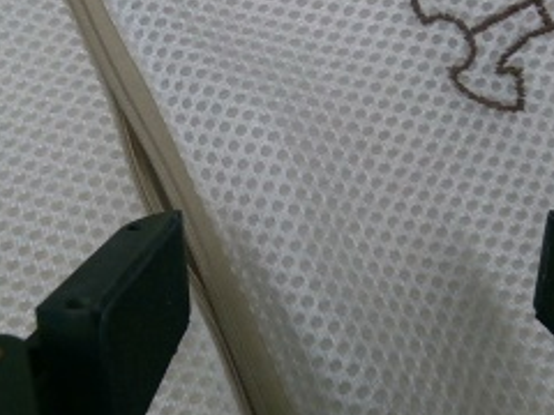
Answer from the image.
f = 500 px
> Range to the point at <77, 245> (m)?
0.149 meters.
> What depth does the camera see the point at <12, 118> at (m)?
0.163 meters.
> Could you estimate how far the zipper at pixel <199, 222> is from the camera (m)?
0.153 meters.
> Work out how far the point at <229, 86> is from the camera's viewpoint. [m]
0.159 meters.
